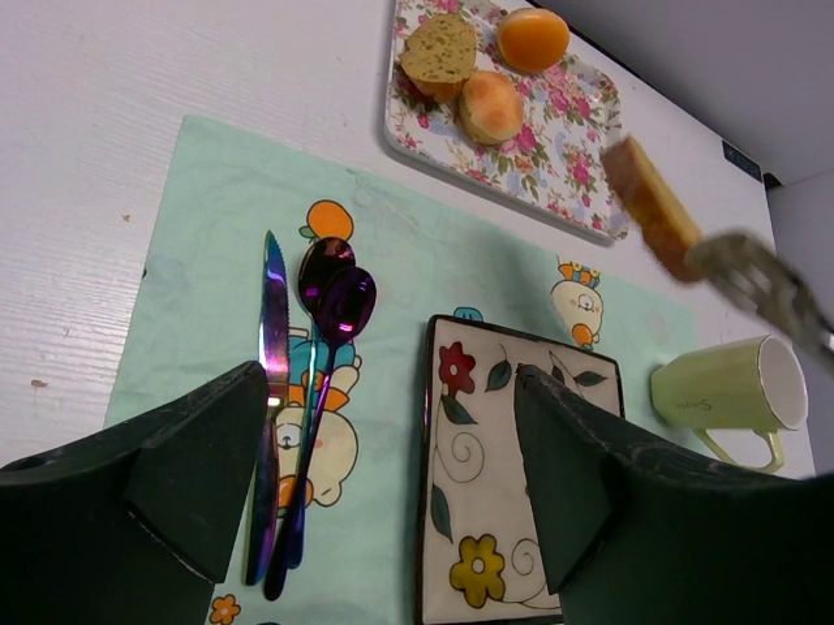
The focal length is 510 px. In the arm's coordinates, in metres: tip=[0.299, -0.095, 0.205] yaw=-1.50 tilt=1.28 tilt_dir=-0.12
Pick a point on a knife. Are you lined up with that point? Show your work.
Knife: pixel (274, 345)
Spot straight below the gripper: (224, 433)
Offset right in the image ~ 0.024 m
Offset up in the image ~ 0.057 m
Image right, in the arm's axes = (cos(yaw), sin(yaw)) = (cos(-1.50), sin(-1.50)) = (0.071, -0.997)
Image up, in the arm's axes = (-sin(yaw), cos(yaw)) = (0.997, 0.071)
Move = offset right * image right + offset up * image up = 0.024 * (0.071, -0.997) + 0.057 * (0.997, 0.071) = (0.059, -0.020) m
New position = tip + move = (0.299, -0.095) + (0.059, -0.020) = (0.358, -0.115) m
Distance to move = sqrt(0.059**2 + (-0.020)**2) = 0.062 m
Lined up (within 0.02 m)? 0.062 >= 0.02, so no
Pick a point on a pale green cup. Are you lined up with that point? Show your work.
Pale green cup: pixel (746, 384)
Spot straight below the gripper: (224, 433)
Offset right in the image ~ 0.395 m
Offset up in the image ~ 0.056 m
Image right, in the arm's axes = (cos(yaw), sin(yaw)) = (cos(-1.50), sin(-1.50)) = (0.071, -0.997)
Image up, in the arm's axes = (-sin(yaw), cos(yaw)) = (0.997, 0.071)
Move = offset right * image right + offset up * image up = 0.395 * (0.071, -0.997) + 0.056 * (0.997, 0.071) = (0.084, -0.390) m
New position = tip + move = (0.299, -0.095) + (0.084, -0.390) = (0.383, -0.485) m
Distance to move = sqrt(0.084**2 + (-0.390)**2) = 0.399 m
Lined up (within 0.02 m)? 0.399 >= 0.02, so no
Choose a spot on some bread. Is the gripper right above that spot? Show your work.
Bread: pixel (438, 55)
Spot straight below the gripper: (224, 433)
Offset right in the image ~ 0.125 m
Offset up in the image ~ 0.316 m
Image right, in the arm's axes = (cos(yaw), sin(yaw)) = (cos(-1.50), sin(-1.50)) = (0.071, -0.997)
Image up, in the arm's axes = (-sin(yaw), cos(yaw)) = (0.997, 0.071)
Move = offset right * image right + offset up * image up = 0.125 * (0.071, -0.997) + 0.316 * (0.997, 0.071) = (0.324, -0.102) m
New position = tip + move = (0.299, -0.095) + (0.324, -0.102) = (0.623, -0.197) m
Distance to move = sqrt(0.324**2 + (-0.102)**2) = 0.340 m
Lined up (within 0.02 m)? 0.340 >= 0.02, so no
